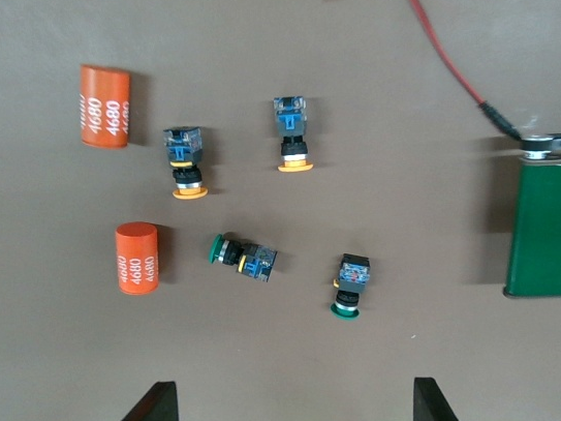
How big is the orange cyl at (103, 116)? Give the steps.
Actual size ≈ 8.1 cm
Endpoints: (103, 147), (105, 67)
Size in the image = √((105 - 103)² + (147 - 67)²) = 80 px
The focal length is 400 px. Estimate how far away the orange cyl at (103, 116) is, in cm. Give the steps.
Depth = focal length · actual size / size in the image = 400 · 8.1 / 80 = 40.5 cm
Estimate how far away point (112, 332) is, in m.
0.57
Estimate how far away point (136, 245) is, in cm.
47.4
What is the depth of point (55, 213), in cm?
50.4
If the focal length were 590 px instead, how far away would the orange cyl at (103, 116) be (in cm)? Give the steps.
Depth = focal length · actual size / size in the image = 590 · 8.1 / 80 = 59.7 cm
